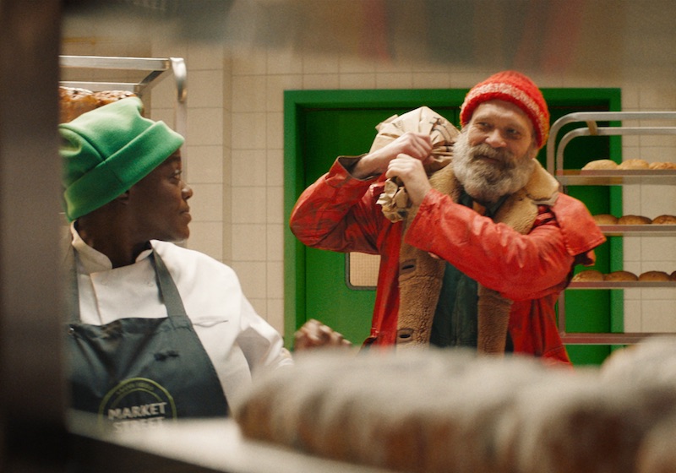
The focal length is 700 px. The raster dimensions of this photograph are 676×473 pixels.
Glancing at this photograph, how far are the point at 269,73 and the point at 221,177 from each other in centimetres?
65

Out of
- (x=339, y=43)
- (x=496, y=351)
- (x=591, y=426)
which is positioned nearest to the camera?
(x=591, y=426)

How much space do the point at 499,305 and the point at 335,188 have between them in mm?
391

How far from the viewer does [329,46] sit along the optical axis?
513 millimetres

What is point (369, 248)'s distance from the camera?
1505mm

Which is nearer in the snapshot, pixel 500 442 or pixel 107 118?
pixel 500 442

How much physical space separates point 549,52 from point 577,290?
352cm

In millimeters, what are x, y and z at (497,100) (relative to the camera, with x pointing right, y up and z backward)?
(299, 254, -1312)

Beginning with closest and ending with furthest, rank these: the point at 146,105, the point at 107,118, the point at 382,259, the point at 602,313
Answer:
the point at 107,118 < the point at 382,259 < the point at 146,105 < the point at 602,313

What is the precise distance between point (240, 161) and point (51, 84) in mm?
3571

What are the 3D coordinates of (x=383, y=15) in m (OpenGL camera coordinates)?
(0.03, 0.15, -0.46)

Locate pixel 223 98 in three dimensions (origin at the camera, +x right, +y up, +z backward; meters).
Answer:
(-0.61, 0.73, -3.71)

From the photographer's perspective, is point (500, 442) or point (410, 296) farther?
point (410, 296)

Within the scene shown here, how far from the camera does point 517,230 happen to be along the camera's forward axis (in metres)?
1.22

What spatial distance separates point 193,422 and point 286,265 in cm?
346

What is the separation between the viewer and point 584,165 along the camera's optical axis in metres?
3.81

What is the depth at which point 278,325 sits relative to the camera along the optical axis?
12.5 ft

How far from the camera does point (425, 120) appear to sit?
54.5 inches

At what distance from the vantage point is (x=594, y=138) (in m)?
3.83

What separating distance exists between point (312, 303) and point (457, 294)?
108 inches

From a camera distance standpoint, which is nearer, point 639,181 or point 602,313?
point 639,181

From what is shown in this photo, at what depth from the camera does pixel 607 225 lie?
2846mm

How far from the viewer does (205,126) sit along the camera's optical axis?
3705 millimetres
